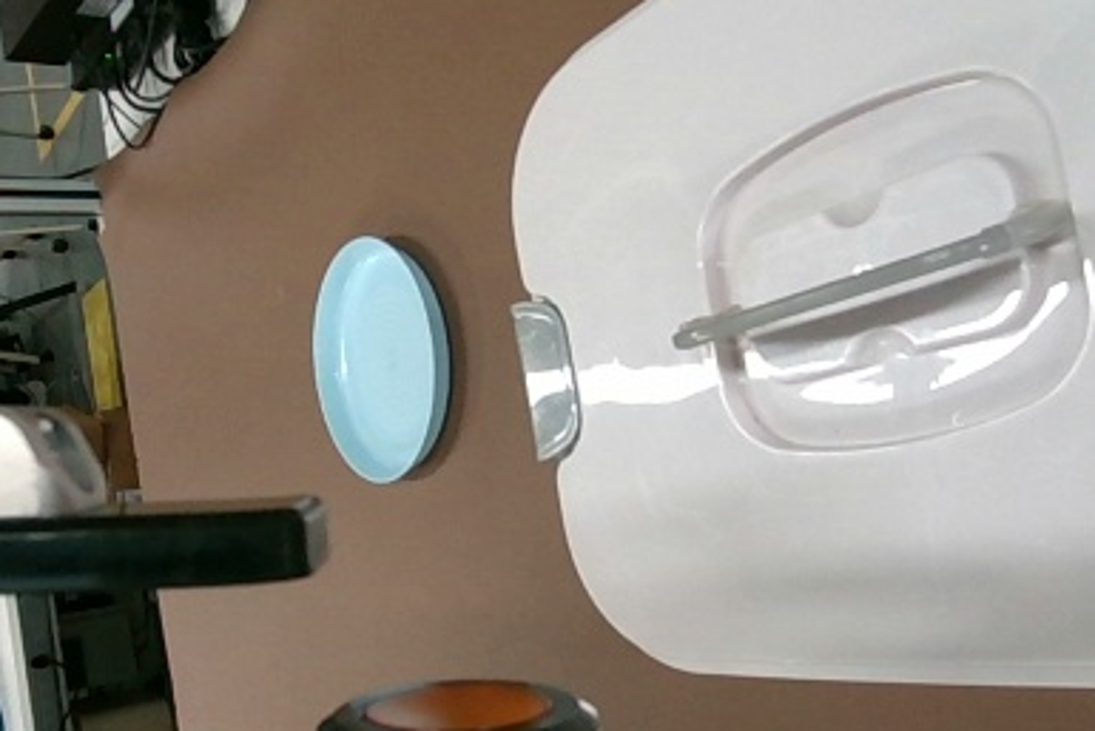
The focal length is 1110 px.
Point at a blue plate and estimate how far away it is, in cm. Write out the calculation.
Position in the image: (382, 337)
Opposite edges: (381, 240), (381, 482)
Size in pixels = 482 − 240 = 242 px
Real size ≈ 18.5 cm
Distance from the camera = focal length × real size ÷ size in pixels = 1110 × 18.5 ÷ 242 = 84.9 cm
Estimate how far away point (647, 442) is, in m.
0.41
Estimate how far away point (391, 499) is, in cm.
87.3
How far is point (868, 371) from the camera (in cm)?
32.9
